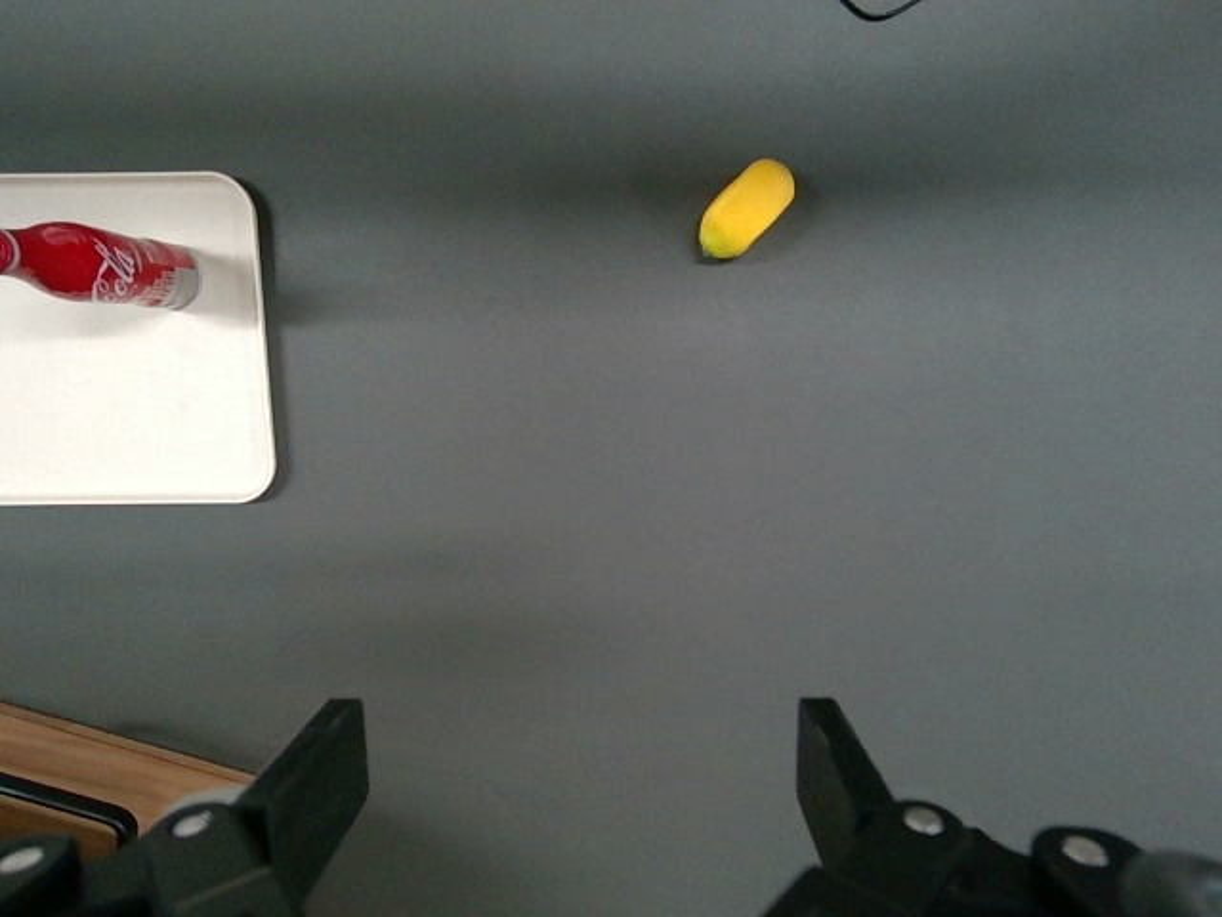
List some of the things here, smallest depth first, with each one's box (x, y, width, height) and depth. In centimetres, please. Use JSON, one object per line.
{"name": "red coca-cola bottle", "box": [0, 222, 200, 87], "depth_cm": 47.0}
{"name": "yellow mango", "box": [699, 159, 95, 101], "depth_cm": 54.0}
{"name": "white tray", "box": [0, 172, 275, 332], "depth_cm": 61.0}

